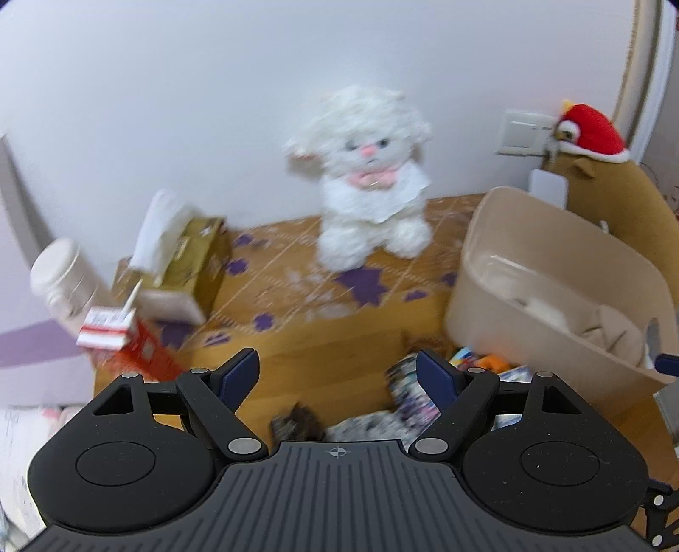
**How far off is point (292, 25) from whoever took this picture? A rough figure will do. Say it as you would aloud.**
Two hundred sixty-three millimetres.

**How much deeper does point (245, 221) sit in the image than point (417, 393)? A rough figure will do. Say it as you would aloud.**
Two hundred twenty millimetres.

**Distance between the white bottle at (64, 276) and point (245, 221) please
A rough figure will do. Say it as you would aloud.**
Three hundred millimetres.

